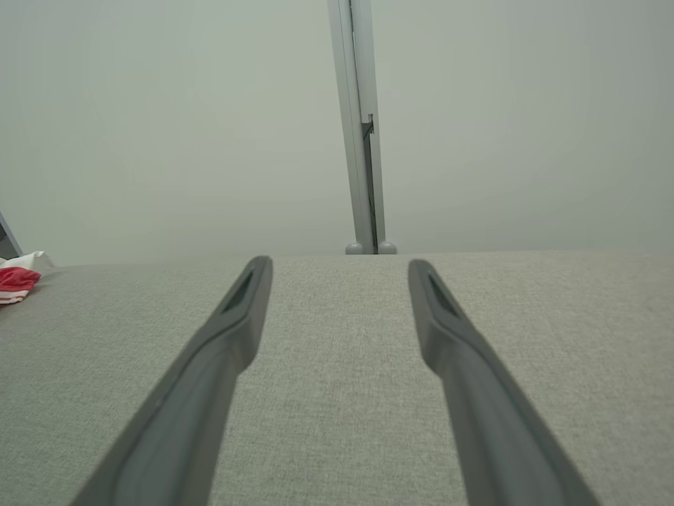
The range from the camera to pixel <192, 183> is 75 centimeters.
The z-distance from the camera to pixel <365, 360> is 26 centimeters.
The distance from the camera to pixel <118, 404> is 26 centimeters.
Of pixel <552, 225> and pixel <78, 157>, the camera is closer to pixel <552, 225>.
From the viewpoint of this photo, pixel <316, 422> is 22 centimeters away.
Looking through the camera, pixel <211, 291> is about 39 centimeters away.
